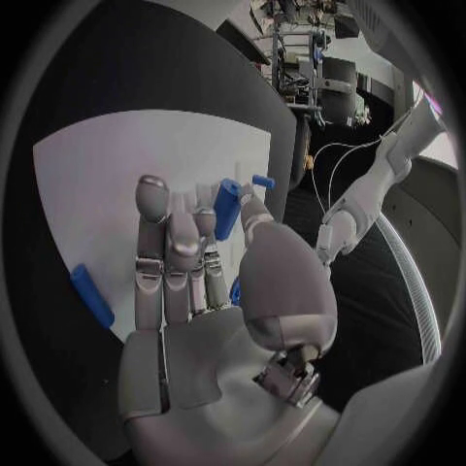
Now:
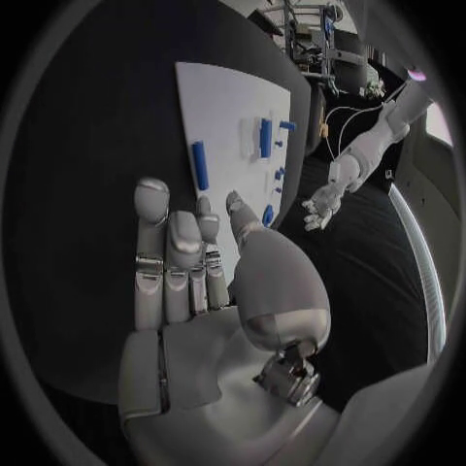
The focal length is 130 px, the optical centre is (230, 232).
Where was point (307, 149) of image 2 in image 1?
[291, 183]
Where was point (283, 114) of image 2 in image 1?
[259, 160]
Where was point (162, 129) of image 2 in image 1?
[38, 267]
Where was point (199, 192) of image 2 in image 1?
[112, 326]
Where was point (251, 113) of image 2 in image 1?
[195, 178]
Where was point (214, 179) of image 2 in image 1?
[132, 302]
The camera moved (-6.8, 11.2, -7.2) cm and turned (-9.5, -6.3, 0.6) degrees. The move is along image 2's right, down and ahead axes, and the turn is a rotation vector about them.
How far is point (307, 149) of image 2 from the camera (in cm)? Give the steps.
Same point in image 1: (291, 183)
Lens distortion: too large to triangulate
Depth by eye ≈ 122.2 cm
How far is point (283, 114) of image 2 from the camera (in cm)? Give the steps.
Same point in image 1: (259, 160)
Lens distortion: too large to triangulate
Depth by eye ≈ 31.0 cm
